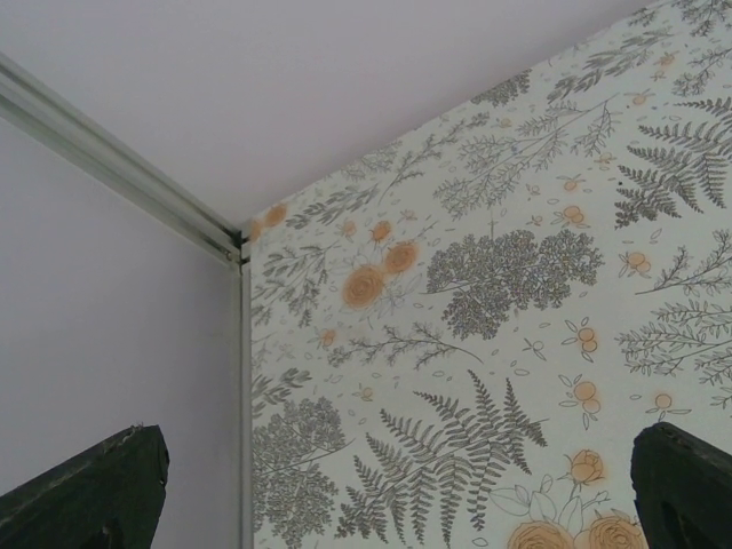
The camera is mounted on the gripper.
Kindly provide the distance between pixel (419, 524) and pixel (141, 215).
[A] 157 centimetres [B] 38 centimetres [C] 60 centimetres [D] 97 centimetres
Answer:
B
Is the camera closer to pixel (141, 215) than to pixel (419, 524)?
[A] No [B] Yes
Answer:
A
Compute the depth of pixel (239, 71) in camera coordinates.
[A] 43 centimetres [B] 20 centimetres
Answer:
A
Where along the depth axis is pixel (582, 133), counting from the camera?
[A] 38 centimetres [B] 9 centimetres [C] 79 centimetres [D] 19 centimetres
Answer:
A
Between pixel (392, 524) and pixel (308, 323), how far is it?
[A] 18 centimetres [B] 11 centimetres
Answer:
A
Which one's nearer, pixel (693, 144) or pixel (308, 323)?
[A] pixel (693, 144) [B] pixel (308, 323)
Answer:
A
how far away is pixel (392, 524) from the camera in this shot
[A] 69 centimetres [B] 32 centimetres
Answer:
B
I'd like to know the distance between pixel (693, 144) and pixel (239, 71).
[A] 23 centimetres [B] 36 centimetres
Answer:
B
